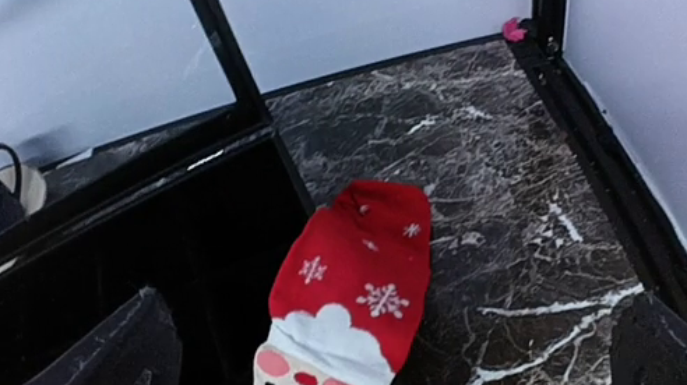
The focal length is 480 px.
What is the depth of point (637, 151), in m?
0.412
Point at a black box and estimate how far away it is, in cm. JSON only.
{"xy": [196, 219], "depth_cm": 33.4}
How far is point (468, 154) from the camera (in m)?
0.398
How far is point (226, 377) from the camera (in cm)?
25.0
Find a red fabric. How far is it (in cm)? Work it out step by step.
Location: (369, 240)
Opposite edges: (304, 234), (426, 289)
Size in pixels = sqrt((426 - 304)**2 + (289 - 234)**2) = 134 px
Real size ~ 7.6 cm
Distance = focal length * real size / size in pixels = 480 * 7.6 / 134 = 27.2 cm
